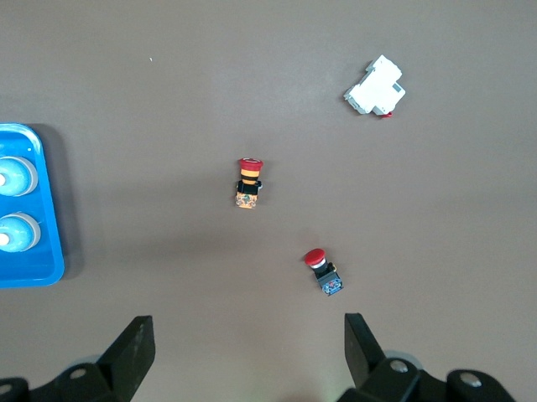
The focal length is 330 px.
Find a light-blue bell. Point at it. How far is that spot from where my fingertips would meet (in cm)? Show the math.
Where the fingertips would meet: at (248, 320), depth ≈ 16.4 cm
Light-blue bell: at (18, 171), depth ≈ 49.2 cm
Forward = object depth − fingertip depth = 49.2 − 16.4 = 32.8 cm
Right of the fingertips ≈ -37.6 cm
Down from the fingertips ≈ -10.7 cm
Distance = √(forward² + right² + down²) = √(32.8² + (-37.6)² + (-10.7)²) = 51.0 cm
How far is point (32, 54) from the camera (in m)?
0.486
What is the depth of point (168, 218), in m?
0.550
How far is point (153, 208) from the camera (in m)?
0.545
